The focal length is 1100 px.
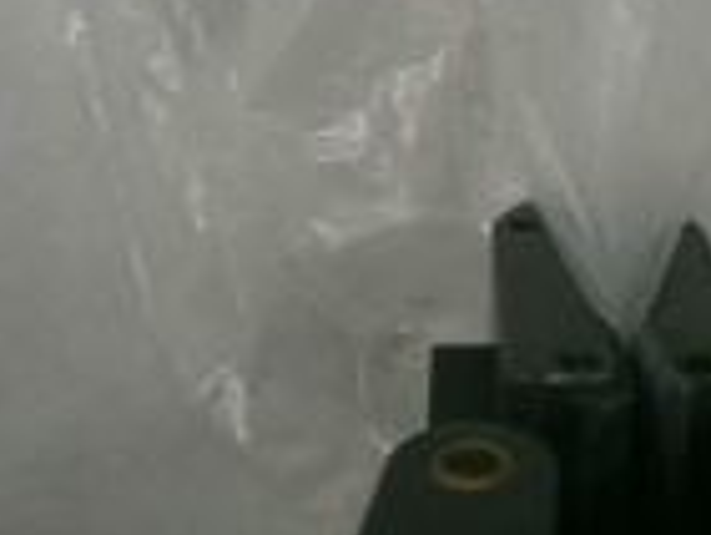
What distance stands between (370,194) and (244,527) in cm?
3.0

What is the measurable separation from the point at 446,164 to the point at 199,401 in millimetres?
30

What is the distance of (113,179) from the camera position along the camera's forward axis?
106mm

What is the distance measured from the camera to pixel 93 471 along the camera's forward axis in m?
0.114

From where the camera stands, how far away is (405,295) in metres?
0.097

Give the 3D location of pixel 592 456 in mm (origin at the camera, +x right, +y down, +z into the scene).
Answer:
(17, 14, 79)

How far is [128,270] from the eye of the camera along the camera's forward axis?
0.356ft

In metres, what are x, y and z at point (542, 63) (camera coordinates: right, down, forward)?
(0.018, -0.019, 0.101)

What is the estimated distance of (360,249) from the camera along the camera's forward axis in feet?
0.319

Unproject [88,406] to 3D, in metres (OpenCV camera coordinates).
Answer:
(-0.026, 0.014, 0.115)

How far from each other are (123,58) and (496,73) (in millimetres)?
34

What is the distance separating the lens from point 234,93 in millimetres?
98

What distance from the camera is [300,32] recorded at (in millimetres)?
101

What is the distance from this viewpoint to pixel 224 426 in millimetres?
93

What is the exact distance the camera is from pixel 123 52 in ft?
0.323

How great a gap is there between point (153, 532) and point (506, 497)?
5.1 cm
